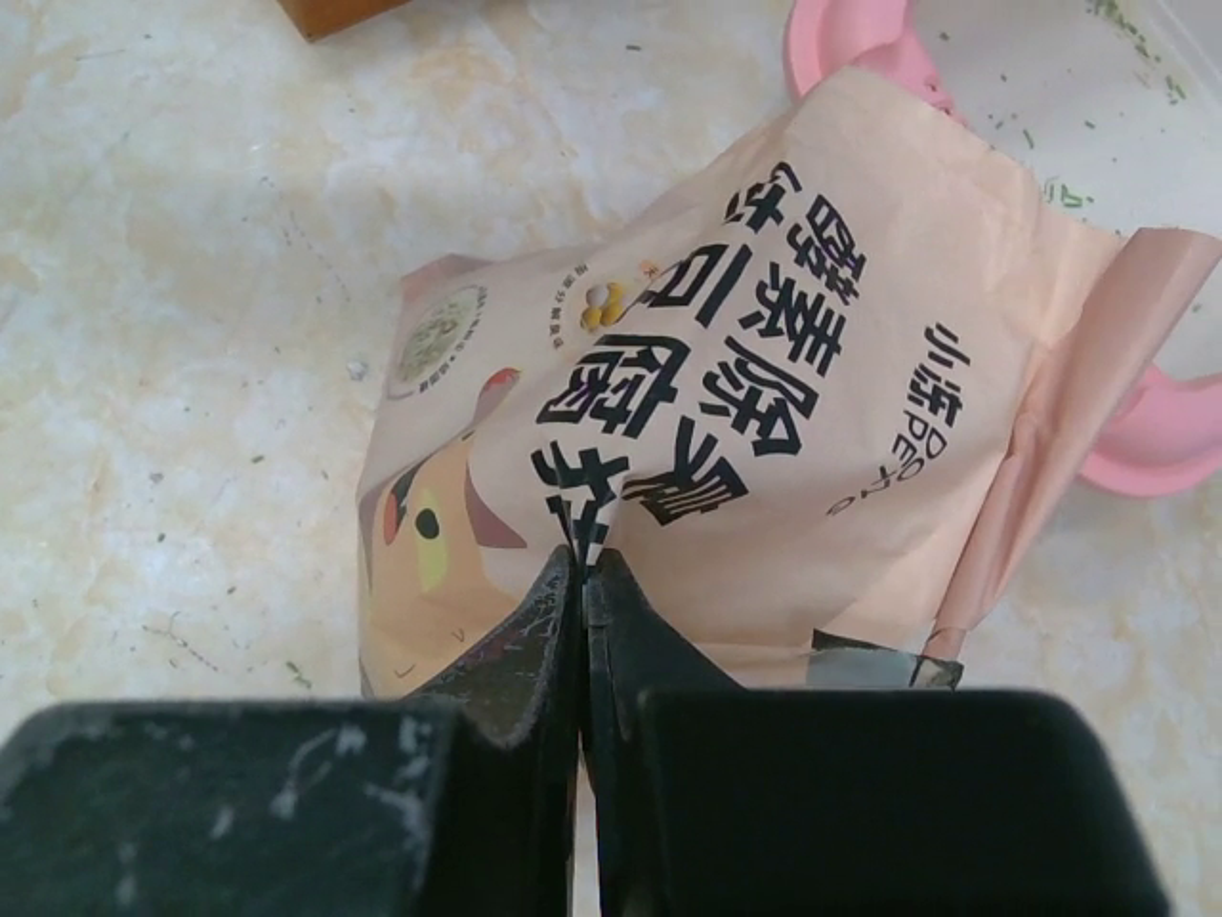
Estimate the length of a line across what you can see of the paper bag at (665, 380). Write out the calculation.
Real size ≈ 21.9 cm
Edges: (384, 390), (1144, 365)
Apparent size = sqrt((1144 - 384)^2 + (390 - 365)^2) = 760 px
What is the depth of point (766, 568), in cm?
15.8
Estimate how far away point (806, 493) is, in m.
0.149
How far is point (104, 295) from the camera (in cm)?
30.8
